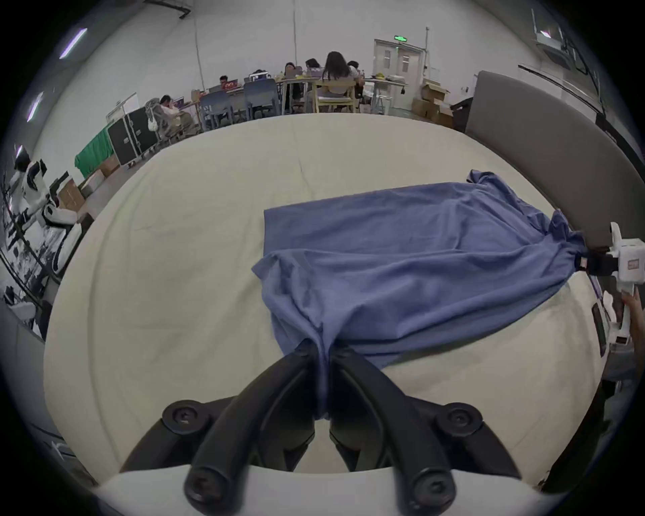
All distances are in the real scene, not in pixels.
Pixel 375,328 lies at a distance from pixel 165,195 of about 560 millimeters.
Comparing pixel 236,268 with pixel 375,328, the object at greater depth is pixel 236,268.
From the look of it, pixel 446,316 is 169 millimeters from the camera.
